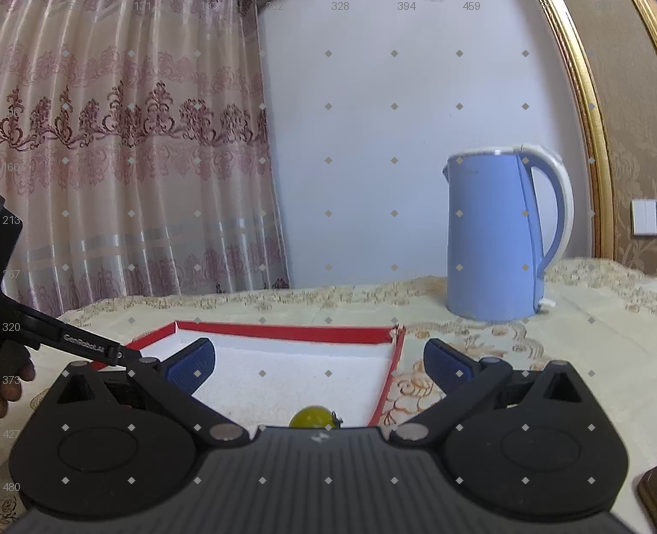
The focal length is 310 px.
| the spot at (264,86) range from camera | 132.5 centimetres |
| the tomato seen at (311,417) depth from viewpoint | 19.3 centimetres |
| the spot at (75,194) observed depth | 78.3 centimetres |
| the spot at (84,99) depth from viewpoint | 75.5 centimetres |
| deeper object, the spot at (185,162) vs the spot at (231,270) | the spot at (231,270) |
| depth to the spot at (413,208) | 107.6 centimetres |
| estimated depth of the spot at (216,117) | 120.6 centimetres |
